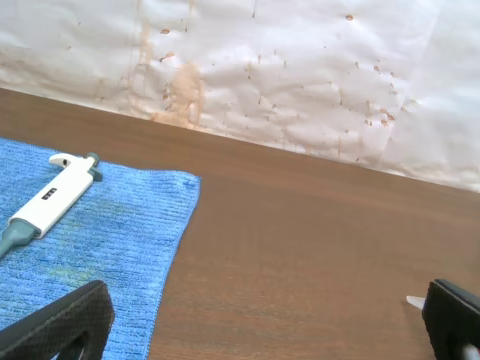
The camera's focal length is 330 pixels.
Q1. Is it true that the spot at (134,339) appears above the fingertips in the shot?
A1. nope

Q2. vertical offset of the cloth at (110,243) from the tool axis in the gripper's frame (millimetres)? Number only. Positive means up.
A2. -122

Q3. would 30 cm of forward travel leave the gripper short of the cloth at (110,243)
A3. nope

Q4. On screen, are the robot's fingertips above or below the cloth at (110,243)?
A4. below

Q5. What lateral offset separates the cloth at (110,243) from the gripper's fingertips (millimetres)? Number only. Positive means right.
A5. -158

